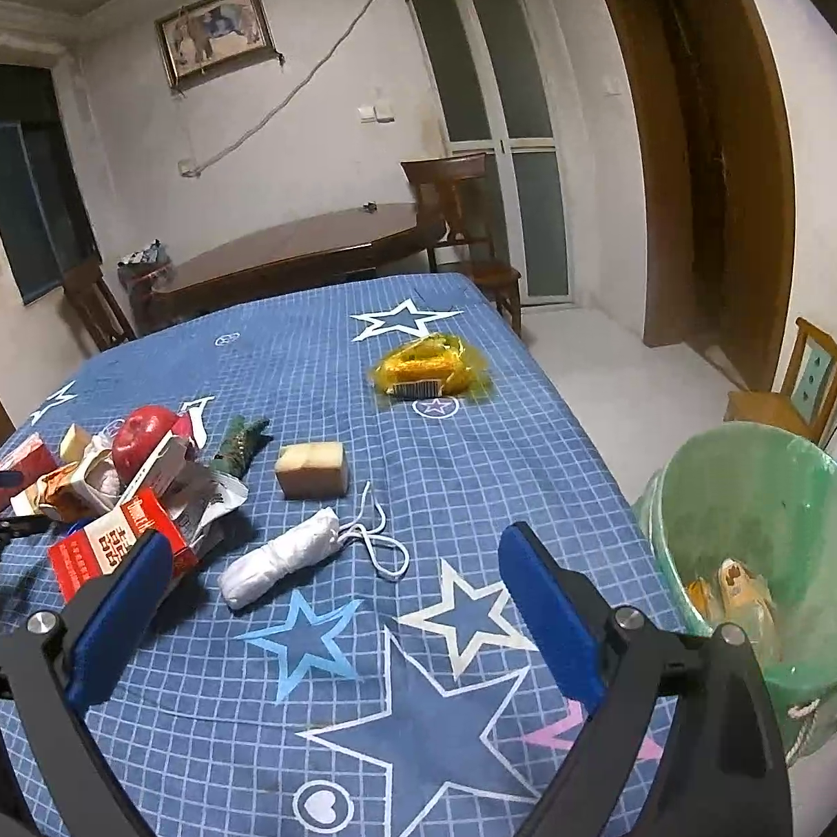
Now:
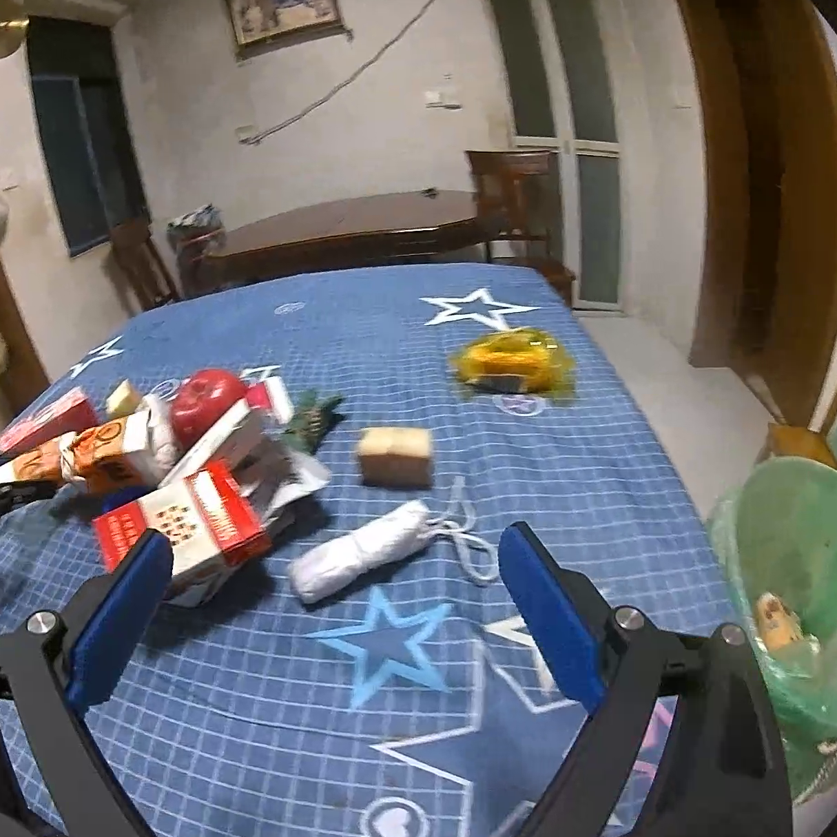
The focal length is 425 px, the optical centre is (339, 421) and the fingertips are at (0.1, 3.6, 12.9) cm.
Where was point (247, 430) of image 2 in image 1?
[169, 458]
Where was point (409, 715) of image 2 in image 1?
[329, 704]
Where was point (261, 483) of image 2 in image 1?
[188, 505]
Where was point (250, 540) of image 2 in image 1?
[177, 555]
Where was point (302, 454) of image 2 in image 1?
[228, 476]
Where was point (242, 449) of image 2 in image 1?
[167, 476]
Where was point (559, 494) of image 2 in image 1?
[473, 489]
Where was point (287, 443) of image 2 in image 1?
[215, 467]
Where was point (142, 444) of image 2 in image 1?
[88, 479]
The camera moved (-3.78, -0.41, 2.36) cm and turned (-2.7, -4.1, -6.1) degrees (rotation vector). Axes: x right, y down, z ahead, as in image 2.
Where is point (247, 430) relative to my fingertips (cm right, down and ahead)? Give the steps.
Same point in image 1: (169, 458)
Lens distortion: too large to triangulate
Depth by eye ≈ 24.6 cm
Right of the camera = (x − centre x) × depth / focal length = (247 − 339) × 24.6 / 425 = -5.3 cm
Down from the camera = (y − centre y) × depth / focal length = (430 − 421) × 24.6 / 425 = 0.5 cm
Offset = (right, down, depth) − fingertips = (-5.3, 0.5, 24.6) − (0.1, 3.6, 12.9) = (-5.4, -3.1, 11.7) cm
Would closing now pinch that exact spot? no
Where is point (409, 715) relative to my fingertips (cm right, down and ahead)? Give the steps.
Same point in image 1: (329, 704)
Lens distortion: too large to triangulate
Depth by eye ≈ 15.4 cm
Right of the camera ≈ 3.1 cm
Down from the camera ≈ 13.1 cm
Offset = (right, down, depth) − fingertips = (3.1, 13.1, 15.4) − (0.1, 3.6, 12.9) = (3.0, 9.5, 2.5) cm
Would closing now pinch that exact spot? no
